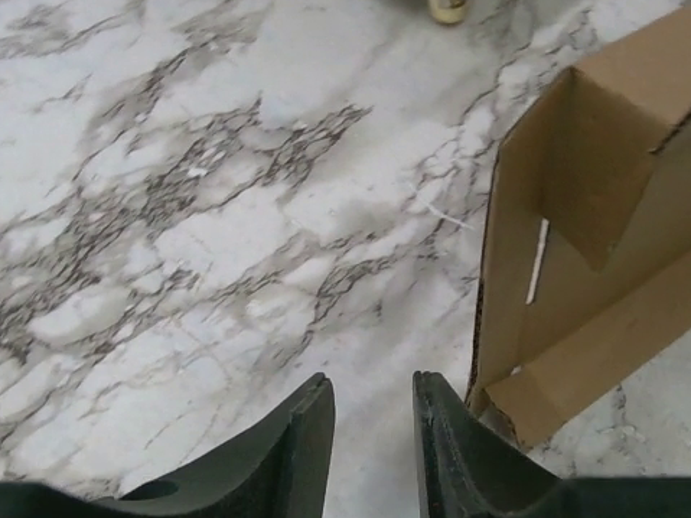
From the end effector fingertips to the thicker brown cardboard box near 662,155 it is 8.7cm.
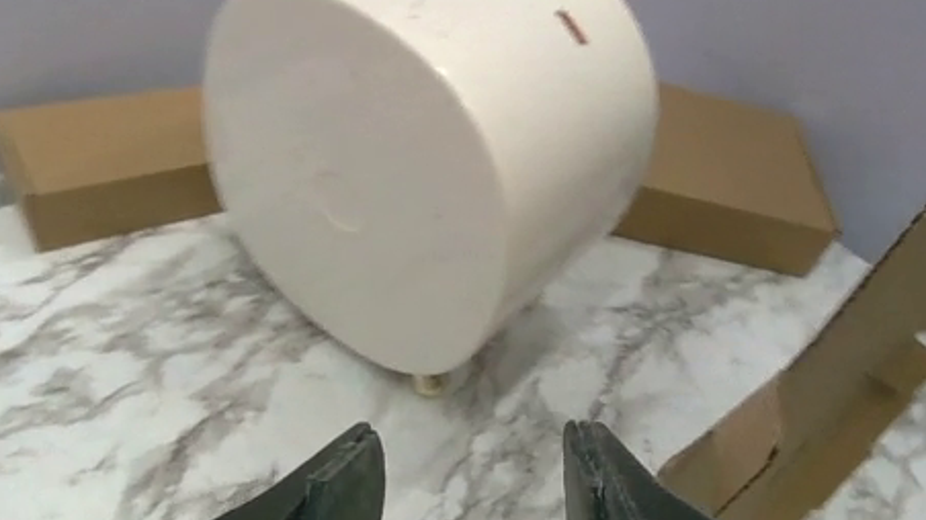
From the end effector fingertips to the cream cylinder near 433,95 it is 26.7cm.
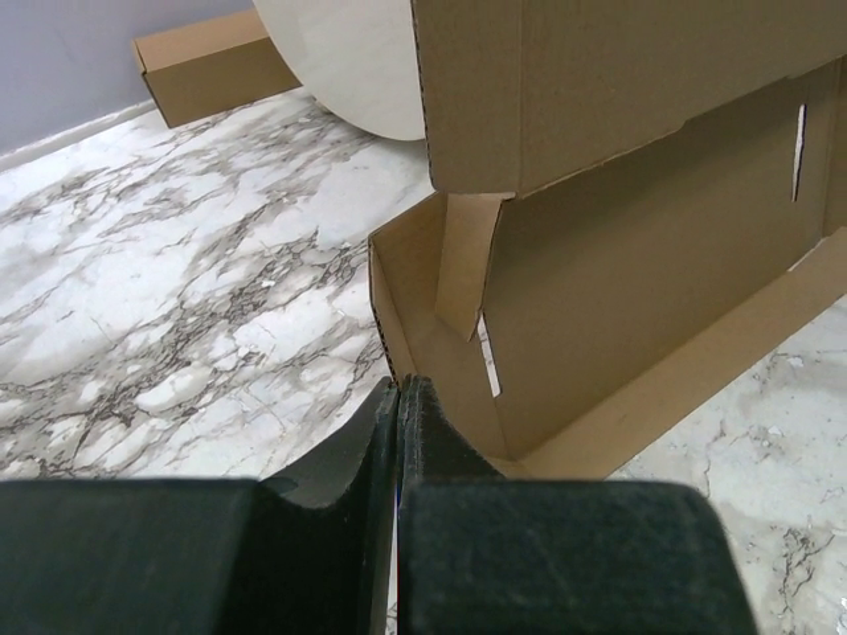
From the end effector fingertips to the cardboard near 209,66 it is 43.4cm.
